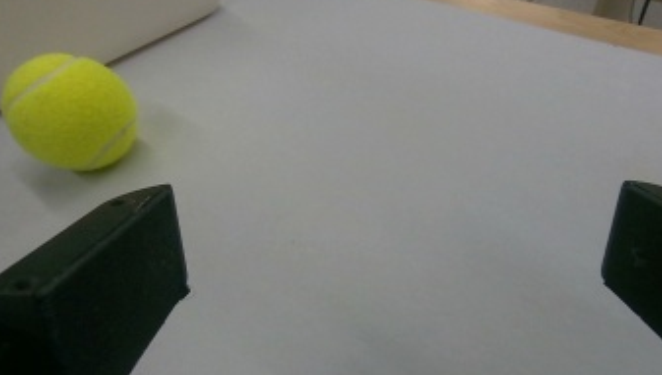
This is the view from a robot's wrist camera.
I wonder if the bin wall at [73, 8] is further away from the camera than the point at [568, 28]. Return a boolean.
False
What's the range from the camera to the ball at [69, 110]? Measure in m.
Approx. 0.238 m.
Compute the norm of the vector from the point at [242, 244] to the bin wall at [73, 8]. Measure in m.
Approx. 0.244 m.
What depth does the camera see the point at [444, 295] at? Measure in m.
Approx. 0.189 m.
